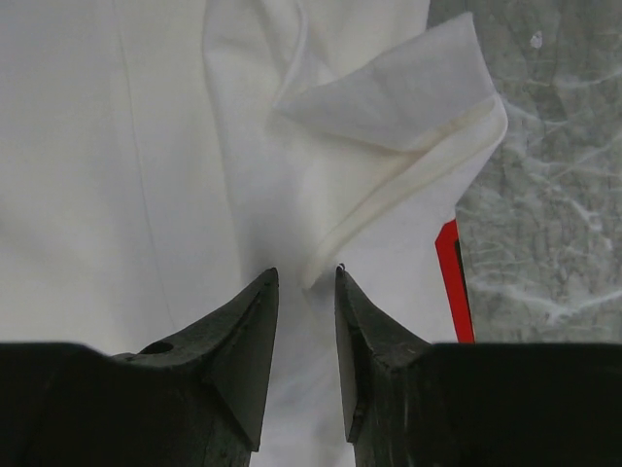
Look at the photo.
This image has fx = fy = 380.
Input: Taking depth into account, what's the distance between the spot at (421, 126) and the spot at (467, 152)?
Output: 22 mm.
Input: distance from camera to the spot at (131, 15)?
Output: 145 mm.
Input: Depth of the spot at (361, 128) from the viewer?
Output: 155 mm.
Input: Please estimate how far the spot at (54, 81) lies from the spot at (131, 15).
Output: 39 mm.
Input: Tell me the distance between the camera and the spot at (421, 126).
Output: 157 mm.
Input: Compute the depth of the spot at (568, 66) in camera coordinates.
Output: 182 mm.
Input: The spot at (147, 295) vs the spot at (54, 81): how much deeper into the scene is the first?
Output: 25 mm.
